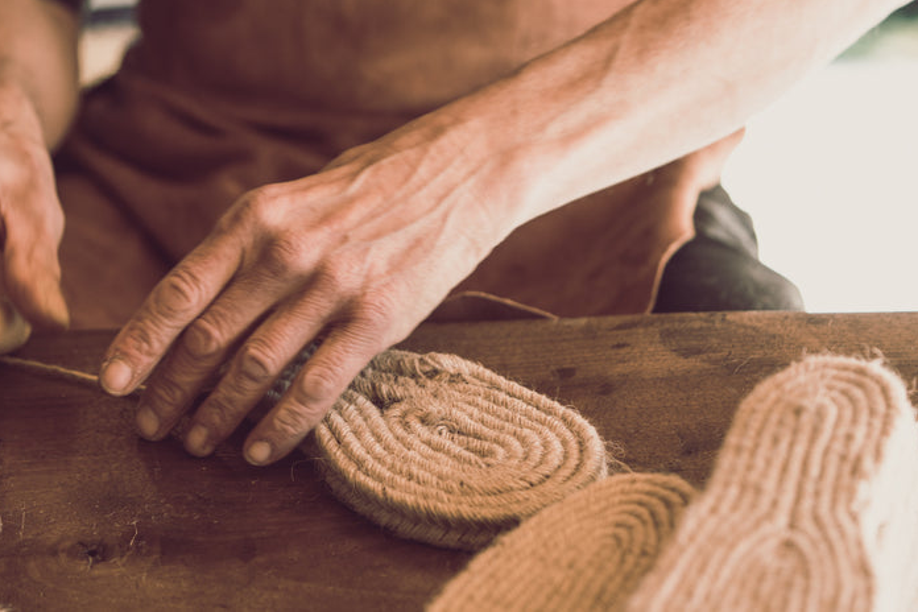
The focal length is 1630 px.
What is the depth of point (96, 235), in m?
1.017
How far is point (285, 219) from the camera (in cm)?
74.2
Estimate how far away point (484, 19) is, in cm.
96.1
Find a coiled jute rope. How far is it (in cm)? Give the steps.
Pixel: (441, 443)
Opposite edges: (3, 363), (619, 470)
Size in the image = sqrt((619 - 3)^2 + (470 - 363)^2) = 625 px
Physical size: about 26.5 cm
Distance = focal length * physical size / size in the image = 1630 * 26.5 / 625 = 69.1 cm
